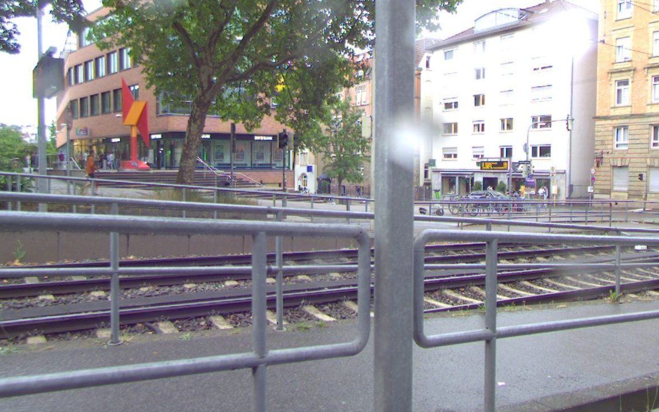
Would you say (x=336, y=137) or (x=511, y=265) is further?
(x=336, y=137)

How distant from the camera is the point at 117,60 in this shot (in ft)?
155

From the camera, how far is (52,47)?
960cm

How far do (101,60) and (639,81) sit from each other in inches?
1830

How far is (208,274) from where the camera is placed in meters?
8.64

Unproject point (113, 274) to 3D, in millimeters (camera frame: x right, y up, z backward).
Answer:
(-3421, -1050, -8760)

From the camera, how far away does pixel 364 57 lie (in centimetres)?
207

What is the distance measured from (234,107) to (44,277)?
18.7 m

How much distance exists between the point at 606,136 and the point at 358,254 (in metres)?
45.0

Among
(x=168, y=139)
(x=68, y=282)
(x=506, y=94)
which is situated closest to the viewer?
(x=68, y=282)

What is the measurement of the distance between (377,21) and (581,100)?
193 ft

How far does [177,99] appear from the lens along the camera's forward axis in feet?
78.5

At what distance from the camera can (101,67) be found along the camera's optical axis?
161 feet

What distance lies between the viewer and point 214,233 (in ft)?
37.3

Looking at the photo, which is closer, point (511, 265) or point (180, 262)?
point (180, 262)

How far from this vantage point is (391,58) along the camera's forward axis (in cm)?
208

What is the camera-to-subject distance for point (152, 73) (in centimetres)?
2315

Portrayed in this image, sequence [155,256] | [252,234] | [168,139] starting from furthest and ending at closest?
1. [168,139]
2. [252,234]
3. [155,256]

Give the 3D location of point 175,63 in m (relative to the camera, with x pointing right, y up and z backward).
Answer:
(-6.25, 5.51, -22.17)

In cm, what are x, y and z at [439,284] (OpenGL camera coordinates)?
(176, -121, -902)

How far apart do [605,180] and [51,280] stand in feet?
168

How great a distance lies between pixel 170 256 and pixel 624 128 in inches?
1892
